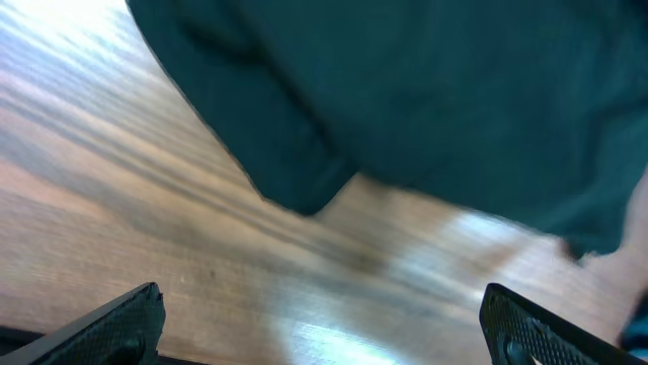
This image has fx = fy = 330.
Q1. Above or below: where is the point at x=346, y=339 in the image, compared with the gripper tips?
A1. below

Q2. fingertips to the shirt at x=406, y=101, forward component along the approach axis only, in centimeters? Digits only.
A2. 17

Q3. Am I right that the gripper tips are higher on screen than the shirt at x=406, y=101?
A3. no

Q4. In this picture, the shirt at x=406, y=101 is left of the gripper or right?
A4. right

